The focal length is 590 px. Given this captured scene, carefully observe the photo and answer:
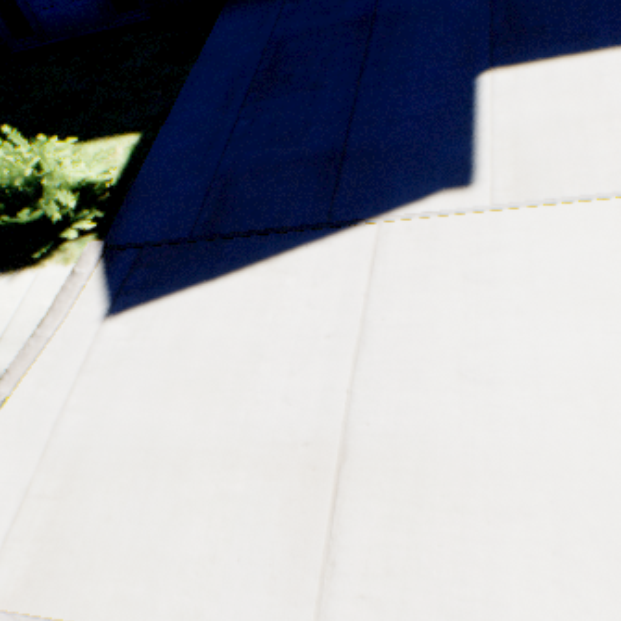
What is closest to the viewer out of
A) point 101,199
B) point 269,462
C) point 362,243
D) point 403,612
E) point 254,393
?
point 403,612

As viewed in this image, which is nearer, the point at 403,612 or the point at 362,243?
the point at 403,612

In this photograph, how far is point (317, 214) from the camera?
499 centimetres

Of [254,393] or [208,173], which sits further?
[208,173]

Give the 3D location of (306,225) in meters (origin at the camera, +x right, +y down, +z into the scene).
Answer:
(-0.03, -0.66, 4.92)

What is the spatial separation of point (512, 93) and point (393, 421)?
11.1 feet

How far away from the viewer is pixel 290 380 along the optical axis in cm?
380

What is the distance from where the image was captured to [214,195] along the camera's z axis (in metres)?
5.59

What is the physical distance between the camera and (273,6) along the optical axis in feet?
26.4

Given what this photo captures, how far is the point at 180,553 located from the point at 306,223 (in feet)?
9.13

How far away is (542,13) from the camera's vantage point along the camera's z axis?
6083 millimetres

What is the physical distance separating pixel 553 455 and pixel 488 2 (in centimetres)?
525

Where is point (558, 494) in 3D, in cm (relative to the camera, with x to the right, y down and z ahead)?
(123, 92, 286)

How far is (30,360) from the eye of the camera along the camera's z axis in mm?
4614

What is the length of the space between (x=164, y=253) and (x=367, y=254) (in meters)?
1.85

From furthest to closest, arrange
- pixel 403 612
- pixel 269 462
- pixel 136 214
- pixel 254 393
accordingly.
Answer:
1. pixel 136 214
2. pixel 254 393
3. pixel 269 462
4. pixel 403 612

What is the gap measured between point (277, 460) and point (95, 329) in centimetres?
210

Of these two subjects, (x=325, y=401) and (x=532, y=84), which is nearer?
(x=325, y=401)

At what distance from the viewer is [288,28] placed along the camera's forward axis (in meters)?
7.49

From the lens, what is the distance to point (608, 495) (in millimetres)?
2791

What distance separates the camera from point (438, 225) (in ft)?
14.8

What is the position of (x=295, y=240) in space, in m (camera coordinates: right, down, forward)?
(-0.12, -0.53, 4.84)

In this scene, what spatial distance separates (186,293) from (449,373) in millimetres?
2231
